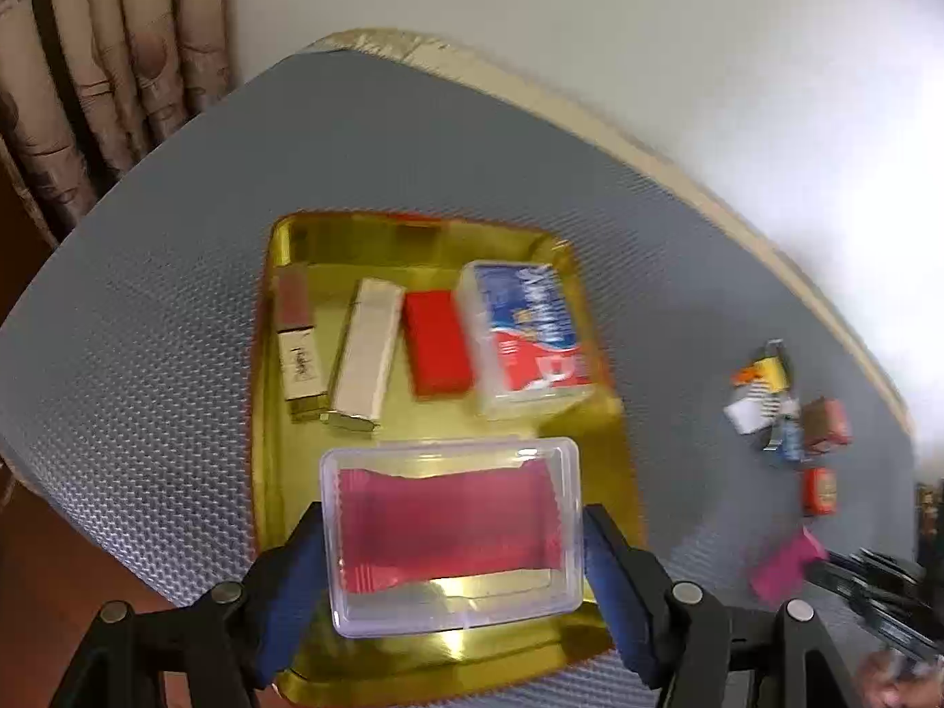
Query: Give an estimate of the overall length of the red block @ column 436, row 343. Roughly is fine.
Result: It measures roughly 6 centimetres.
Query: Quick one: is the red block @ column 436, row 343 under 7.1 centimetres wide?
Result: yes
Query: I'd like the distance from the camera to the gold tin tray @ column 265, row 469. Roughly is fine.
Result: 20 centimetres from the camera.
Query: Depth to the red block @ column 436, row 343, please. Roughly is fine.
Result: The depth is 24 centimetres.
